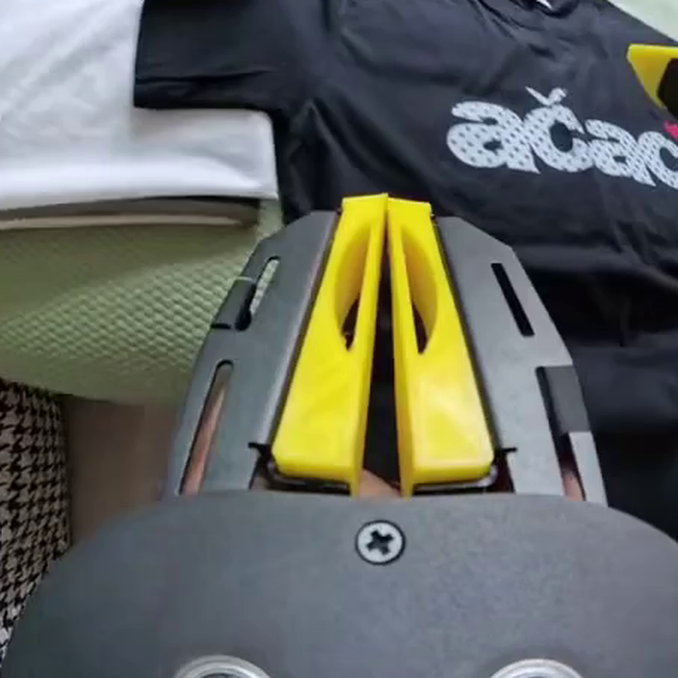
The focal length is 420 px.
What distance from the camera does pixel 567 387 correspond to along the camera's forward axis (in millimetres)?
74

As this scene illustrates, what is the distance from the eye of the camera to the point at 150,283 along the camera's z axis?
0.866 feet

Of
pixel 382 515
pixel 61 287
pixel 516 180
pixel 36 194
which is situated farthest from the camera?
pixel 516 180

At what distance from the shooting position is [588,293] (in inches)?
11.43

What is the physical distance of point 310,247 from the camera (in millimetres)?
101

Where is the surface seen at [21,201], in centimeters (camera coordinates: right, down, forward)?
(-20.3, -7.1, 21.4)

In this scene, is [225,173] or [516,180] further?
[516,180]

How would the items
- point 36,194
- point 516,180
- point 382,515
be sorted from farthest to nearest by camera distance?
point 516,180
point 36,194
point 382,515

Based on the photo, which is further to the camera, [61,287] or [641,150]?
[641,150]

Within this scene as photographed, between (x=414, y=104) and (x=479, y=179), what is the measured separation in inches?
3.34

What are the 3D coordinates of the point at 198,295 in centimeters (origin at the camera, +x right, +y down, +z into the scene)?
(-9.3, -2.6, 26.9)

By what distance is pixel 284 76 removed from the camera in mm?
259

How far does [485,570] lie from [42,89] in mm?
333

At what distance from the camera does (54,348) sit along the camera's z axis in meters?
0.267

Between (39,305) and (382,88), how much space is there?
0.313 meters

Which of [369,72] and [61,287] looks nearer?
[61,287]

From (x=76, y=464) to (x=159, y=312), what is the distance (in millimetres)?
551

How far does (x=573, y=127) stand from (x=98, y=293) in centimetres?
42.2

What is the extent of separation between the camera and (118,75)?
0.746 ft

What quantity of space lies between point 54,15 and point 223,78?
15.4 centimetres

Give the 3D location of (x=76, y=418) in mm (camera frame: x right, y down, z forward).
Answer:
(-440, 156, 647)

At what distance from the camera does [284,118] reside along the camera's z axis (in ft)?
0.864

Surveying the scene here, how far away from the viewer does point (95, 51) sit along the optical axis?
8.67 inches
